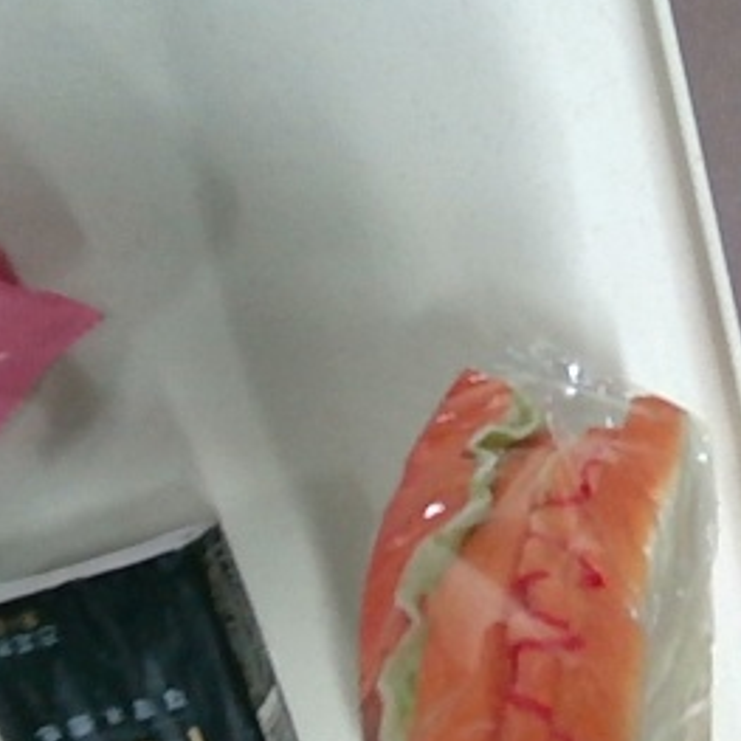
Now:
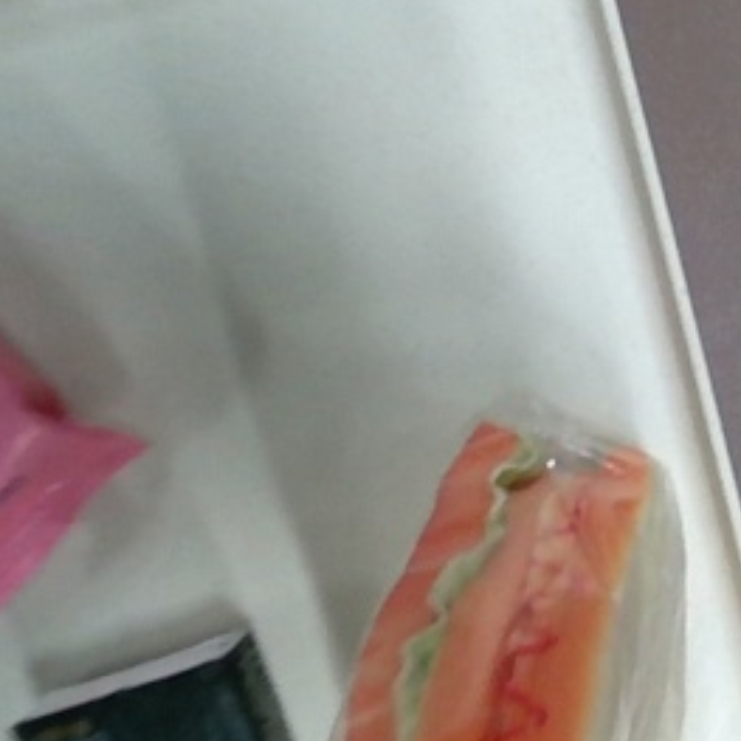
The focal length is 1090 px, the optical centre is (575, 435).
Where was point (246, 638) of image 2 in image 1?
[212, 529]
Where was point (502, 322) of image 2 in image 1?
[499, 193]
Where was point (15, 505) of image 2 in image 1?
out of view
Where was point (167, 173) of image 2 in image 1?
[131, 15]
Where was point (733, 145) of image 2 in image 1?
out of view
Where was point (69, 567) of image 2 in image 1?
[22, 450]
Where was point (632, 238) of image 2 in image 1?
[644, 103]
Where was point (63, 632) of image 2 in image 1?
[16, 521]
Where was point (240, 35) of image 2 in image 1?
out of view
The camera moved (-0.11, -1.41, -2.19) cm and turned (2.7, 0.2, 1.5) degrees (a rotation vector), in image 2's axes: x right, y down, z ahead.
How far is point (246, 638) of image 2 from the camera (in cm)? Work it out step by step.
In image 1: (212, 529)
Lens distortion: small
Corrected for the turn = (212, 529) rotated by (-2.7, -0.2, -1.5) degrees = (209, 591)
Disparity in y = 591 - 638 = -47 px
Pixels from centre = 591 - 435 = 156 px
Depth = (focal length × move down - pixels from centre × move ahead) / disparity = (1090 × (-1.41) - 156 × (-2.19)) / (-47) = (-1536.9 - (-341.64)) / (-47) = -1195.26 / (-47) = 25.4 cm
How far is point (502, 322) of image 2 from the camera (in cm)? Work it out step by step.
In image 1: (499, 193)
Lens distortion: small
Corrected for the turn = (499, 193) rotated by (-2.7, -0.2, -1.5) degrees = (490, 248)
Disparity in y = 248 - 322 = -74 px
Pixels from centre = 248 - 435 = -187 px
Depth = (focal length × move down - pixels from centre × move ahead) / disparity = (1090 × (-1.41) - (-187) × (-2.19)) / (-74) = (-1536.9 - 409.53) / (-74) = -1946.43 / (-74) = 26.3 cm
